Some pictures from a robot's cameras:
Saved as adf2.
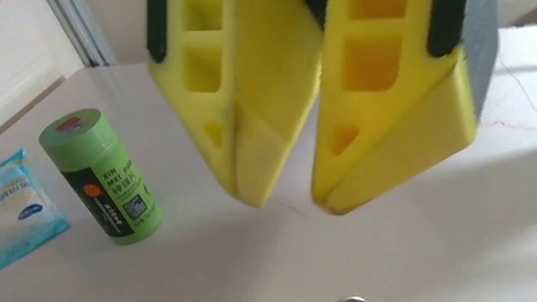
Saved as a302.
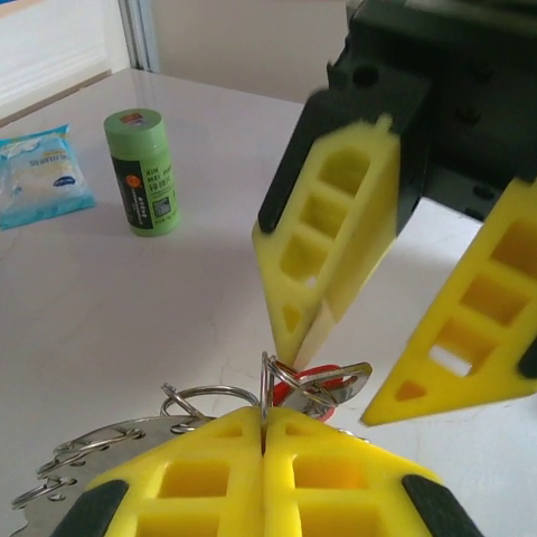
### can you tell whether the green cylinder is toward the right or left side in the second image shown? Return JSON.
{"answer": "left"}

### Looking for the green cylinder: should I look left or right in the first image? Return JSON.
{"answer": "left"}

